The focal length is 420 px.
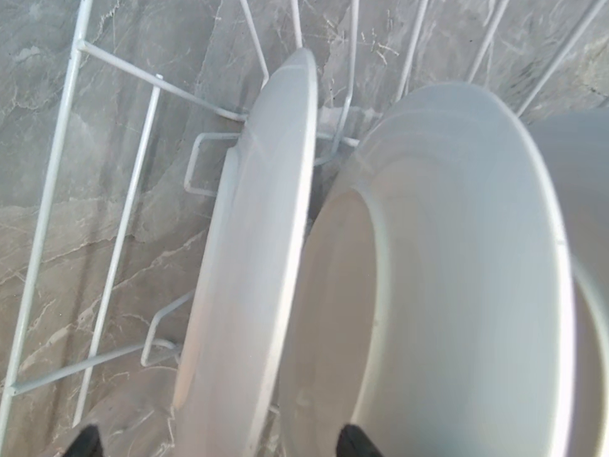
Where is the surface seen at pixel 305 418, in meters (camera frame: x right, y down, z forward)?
(-0.002, 0.062, 0.153)

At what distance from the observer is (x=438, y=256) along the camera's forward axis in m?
0.114

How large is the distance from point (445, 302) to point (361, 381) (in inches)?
1.29

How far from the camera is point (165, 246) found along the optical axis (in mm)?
276

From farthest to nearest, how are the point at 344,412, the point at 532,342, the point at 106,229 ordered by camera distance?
1. the point at 106,229
2. the point at 344,412
3. the point at 532,342

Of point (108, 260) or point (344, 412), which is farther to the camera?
point (108, 260)

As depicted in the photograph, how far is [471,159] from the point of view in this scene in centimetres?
11.9

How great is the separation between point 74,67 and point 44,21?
183 millimetres

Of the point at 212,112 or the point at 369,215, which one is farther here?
the point at 212,112

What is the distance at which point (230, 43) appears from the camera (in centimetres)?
26.4

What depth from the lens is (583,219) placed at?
13.9 centimetres

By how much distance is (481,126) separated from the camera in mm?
121

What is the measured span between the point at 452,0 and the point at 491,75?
44 millimetres

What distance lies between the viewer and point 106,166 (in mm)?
281

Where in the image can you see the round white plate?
(246, 265)

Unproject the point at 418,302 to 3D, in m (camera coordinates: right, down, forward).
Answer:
(0.027, 0.017, 0.115)

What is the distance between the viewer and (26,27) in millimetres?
286

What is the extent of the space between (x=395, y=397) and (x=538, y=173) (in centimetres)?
5.9
